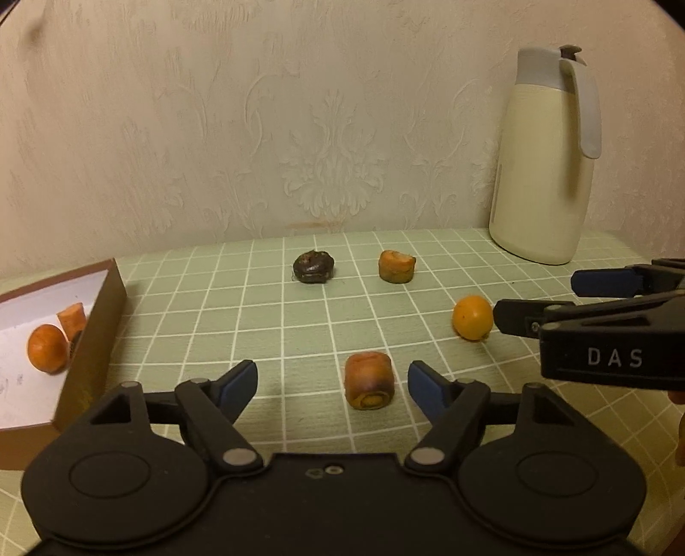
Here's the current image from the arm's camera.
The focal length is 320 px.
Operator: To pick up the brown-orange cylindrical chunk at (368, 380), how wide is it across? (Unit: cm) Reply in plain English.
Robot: The width of the brown-orange cylindrical chunk at (368, 380) is 2.9cm.
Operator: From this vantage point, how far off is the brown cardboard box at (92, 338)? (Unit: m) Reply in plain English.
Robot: Along the camera's viewing axis, the brown cardboard box at (92, 338) is 0.185m out.
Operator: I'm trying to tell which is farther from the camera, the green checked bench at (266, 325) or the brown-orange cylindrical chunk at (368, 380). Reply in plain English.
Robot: Checking the green checked bench at (266, 325) against the brown-orange cylindrical chunk at (368, 380), the farther from the camera turns out to be the green checked bench.
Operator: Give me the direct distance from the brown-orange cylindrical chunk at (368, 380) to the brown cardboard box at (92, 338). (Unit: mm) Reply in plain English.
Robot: The brown cardboard box at (92, 338) lies at a distance from the brown-orange cylindrical chunk at (368, 380) of about 201mm.
